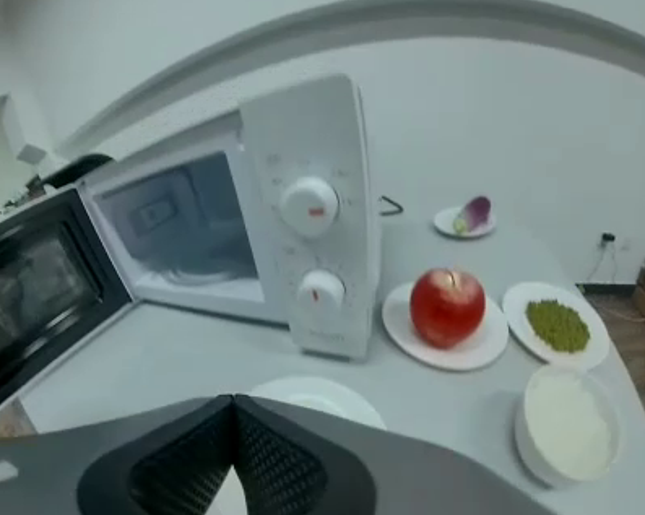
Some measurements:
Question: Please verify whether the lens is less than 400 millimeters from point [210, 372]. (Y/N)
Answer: Y

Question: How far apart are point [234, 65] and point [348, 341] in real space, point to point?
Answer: 1420 millimeters

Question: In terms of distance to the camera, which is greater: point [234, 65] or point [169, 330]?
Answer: point [234, 65]

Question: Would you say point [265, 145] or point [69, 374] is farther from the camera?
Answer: point [69, 374]

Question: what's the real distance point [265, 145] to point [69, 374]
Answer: 431 millimeters

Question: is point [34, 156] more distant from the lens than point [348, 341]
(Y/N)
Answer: Y

